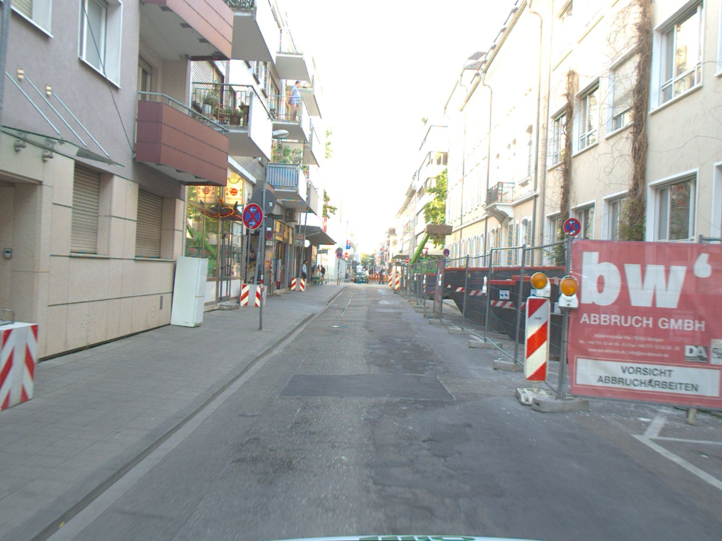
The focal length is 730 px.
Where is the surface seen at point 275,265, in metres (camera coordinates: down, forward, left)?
(-0.23, 35.27, 4.12)

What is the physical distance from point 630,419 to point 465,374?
3555 millimetres

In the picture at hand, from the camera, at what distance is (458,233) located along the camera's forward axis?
57272 mm

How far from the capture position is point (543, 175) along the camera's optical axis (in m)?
30.3

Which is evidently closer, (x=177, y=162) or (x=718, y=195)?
(x=177, y=162)

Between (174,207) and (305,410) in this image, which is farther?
(174,207)

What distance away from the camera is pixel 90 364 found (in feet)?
36.1

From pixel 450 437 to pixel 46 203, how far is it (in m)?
6.23

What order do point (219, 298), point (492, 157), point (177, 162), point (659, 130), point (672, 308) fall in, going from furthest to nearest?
point (492, 157)
point (219, 298)
point (659, 130)
point (177, 162)
point (672, 308)

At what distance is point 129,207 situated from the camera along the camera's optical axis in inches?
516

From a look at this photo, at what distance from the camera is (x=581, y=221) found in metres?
25.9

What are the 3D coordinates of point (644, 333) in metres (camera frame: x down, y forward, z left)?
(0.69, 8.34, -3.27)

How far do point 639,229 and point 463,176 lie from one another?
36797mm

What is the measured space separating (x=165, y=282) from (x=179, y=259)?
0.89m

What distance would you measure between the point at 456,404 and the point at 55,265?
5.79 m

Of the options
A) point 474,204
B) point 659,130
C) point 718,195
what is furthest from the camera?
point 474,204

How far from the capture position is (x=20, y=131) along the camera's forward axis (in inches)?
356

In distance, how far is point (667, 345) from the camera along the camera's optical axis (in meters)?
8.26

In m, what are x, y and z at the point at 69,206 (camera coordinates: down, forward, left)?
(-0.87, 10.59, 4.19)

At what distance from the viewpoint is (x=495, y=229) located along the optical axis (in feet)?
131

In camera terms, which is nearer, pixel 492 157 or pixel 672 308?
pixel 672 308

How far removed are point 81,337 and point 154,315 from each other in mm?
3701

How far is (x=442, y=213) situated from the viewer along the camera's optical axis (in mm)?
70793
